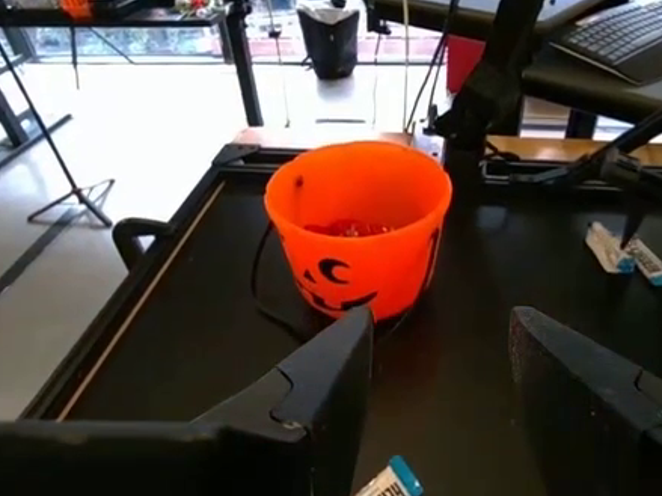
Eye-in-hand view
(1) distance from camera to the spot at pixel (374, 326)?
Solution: approximately 51 cm
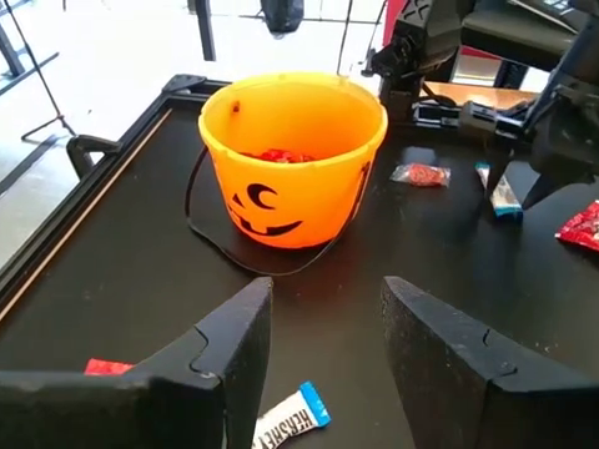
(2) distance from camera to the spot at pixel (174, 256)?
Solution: approximately 43 cm
